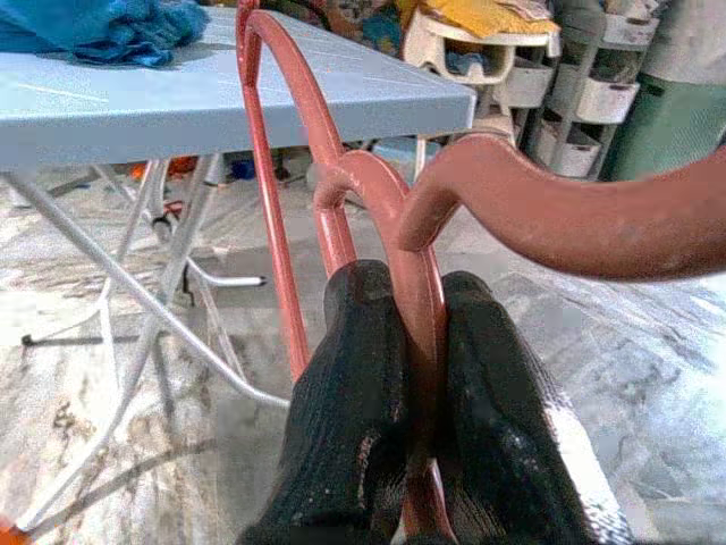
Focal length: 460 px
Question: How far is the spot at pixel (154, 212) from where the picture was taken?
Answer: 83.6 centimeters

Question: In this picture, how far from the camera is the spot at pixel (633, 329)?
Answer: 132.3 centimeters

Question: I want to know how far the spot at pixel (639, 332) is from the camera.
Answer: 131.6 centimeters

